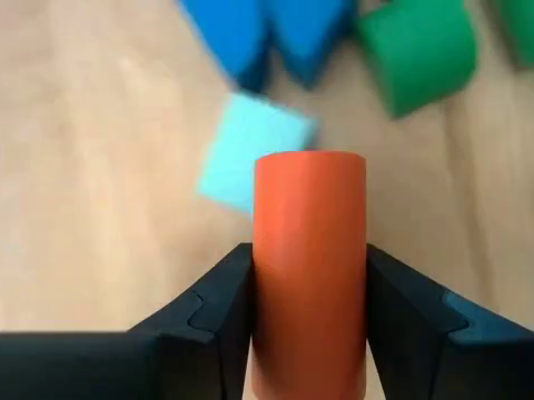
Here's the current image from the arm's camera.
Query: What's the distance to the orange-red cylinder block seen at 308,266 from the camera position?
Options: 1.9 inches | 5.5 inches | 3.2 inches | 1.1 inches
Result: 3.2 inches
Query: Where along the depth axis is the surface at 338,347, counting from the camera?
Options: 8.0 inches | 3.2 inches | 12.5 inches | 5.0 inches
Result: 3.2 inches
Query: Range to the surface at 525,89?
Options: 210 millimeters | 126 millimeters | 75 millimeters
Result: 126 millimeters
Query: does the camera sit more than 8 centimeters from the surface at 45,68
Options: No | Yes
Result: Yes
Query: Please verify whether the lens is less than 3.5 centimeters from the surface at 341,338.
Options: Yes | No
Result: No
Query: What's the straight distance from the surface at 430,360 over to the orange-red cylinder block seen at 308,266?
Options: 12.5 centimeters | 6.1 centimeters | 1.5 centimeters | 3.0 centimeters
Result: 3.0 centimeters
